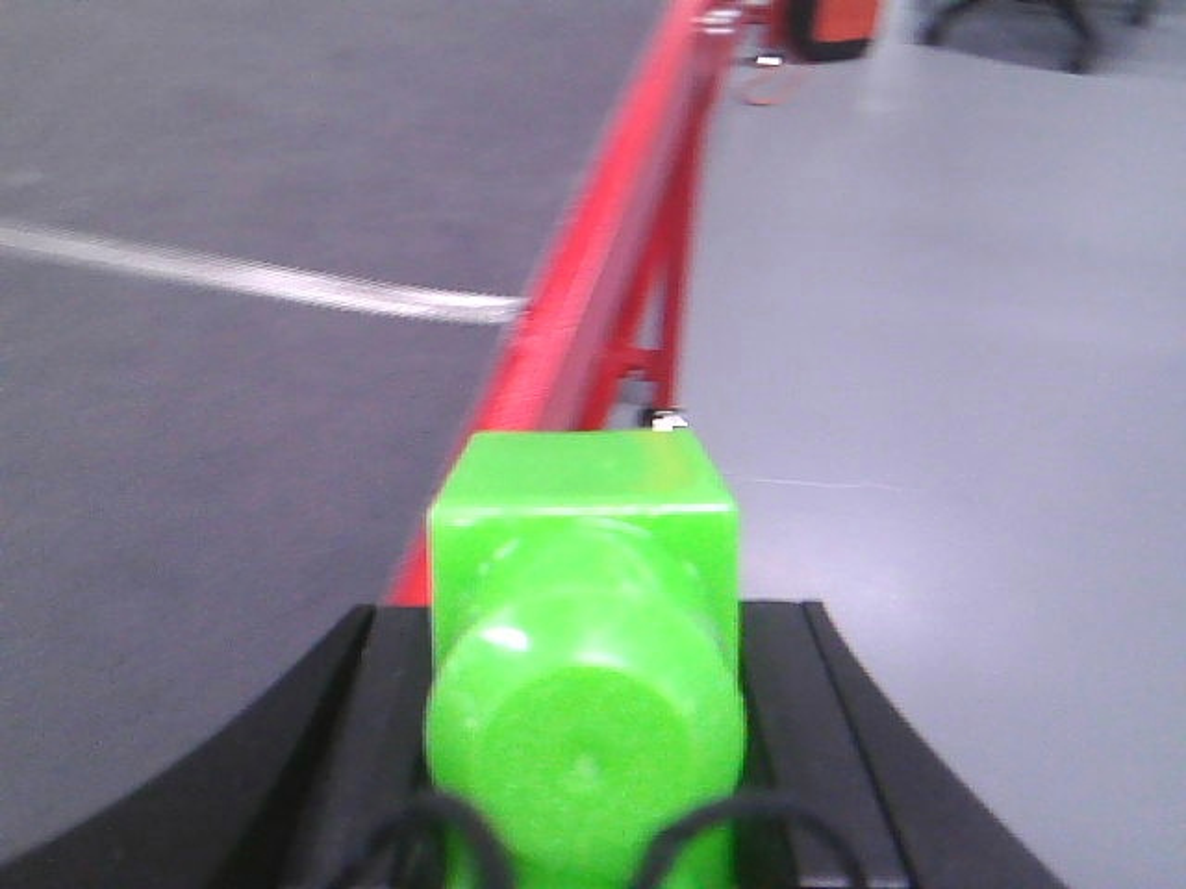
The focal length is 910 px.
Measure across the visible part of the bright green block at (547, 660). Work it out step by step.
Real size ≈ 3.1 cm
Edge pixels: (438, 663), (736, 657)
Size in pixels = √((736 − 438)² + (663 − 657)²) = 298 px
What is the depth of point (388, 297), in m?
0.61
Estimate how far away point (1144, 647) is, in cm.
127.8
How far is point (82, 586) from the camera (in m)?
0.42
